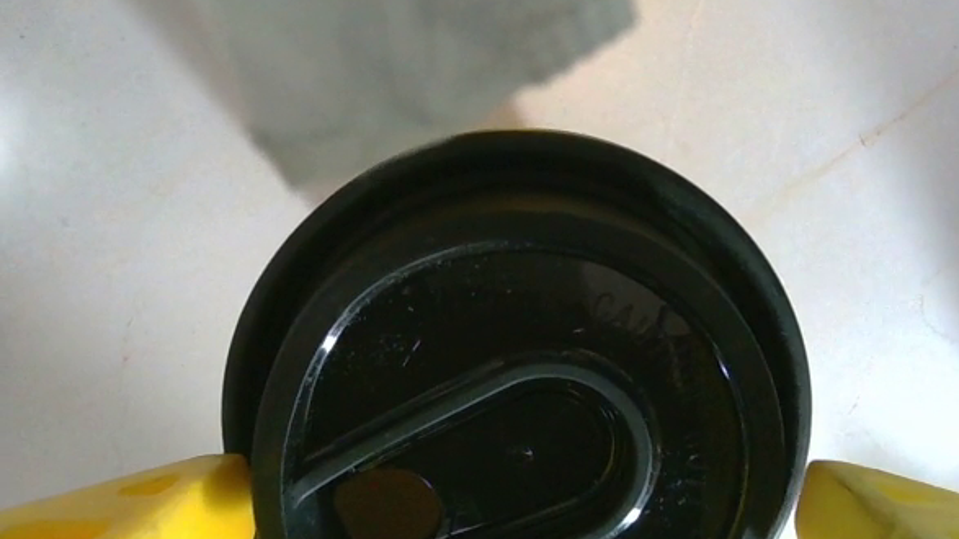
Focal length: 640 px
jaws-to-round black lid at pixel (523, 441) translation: left by 0.1 centimetres, then up by 0.7 centimetres, then forward by 0.2 centimetres
